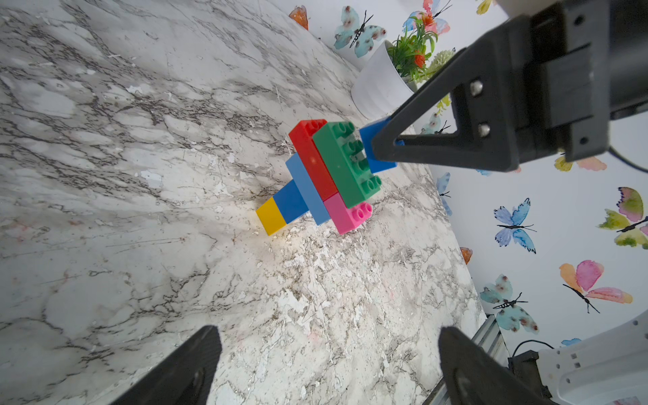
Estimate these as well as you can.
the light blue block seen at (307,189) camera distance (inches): 7.5
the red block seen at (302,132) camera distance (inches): 6.6
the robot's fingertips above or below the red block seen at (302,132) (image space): below
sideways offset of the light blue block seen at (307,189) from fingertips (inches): 0.6 to the left
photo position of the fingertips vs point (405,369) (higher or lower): higher
